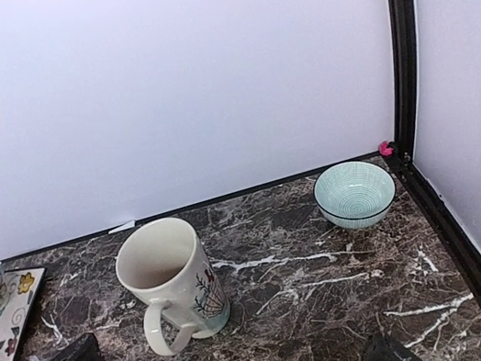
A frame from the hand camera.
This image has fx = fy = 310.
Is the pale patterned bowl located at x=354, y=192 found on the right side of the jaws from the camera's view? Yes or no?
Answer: Yes.
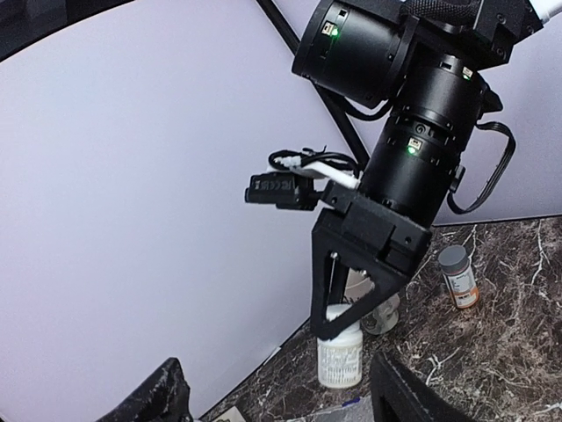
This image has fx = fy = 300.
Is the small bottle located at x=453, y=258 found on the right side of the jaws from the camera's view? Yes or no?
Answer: Yes.
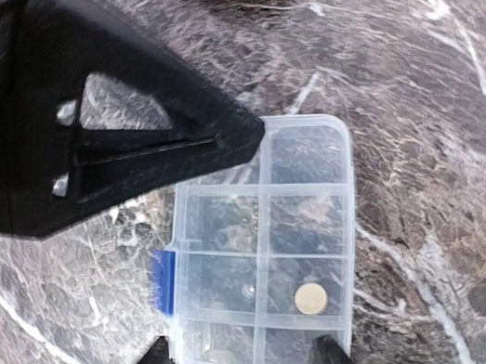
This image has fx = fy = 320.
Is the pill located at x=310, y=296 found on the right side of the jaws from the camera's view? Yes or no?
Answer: Yes.
